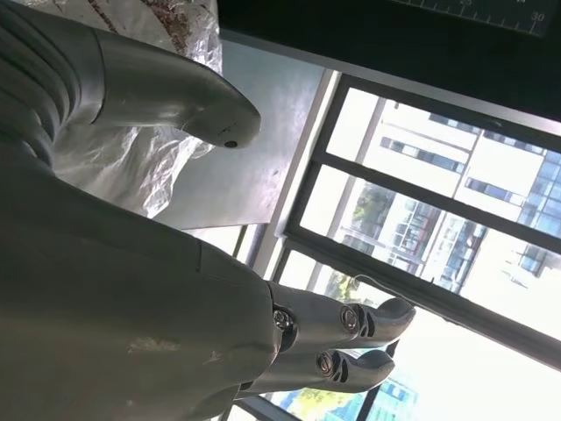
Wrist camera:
The real-world distance between the surface at (328,58) and the surface at (422,196) is approximately 2.2 m.
The estimated distance from the surface at (550,164) to the surface at (385,289) is 1.2 m.
As the crow flies, the surface at (454,200) to the surface at (450,148) is 0.3 m.
The surface at (454,200) appears at a camera distance of 2.3 m.
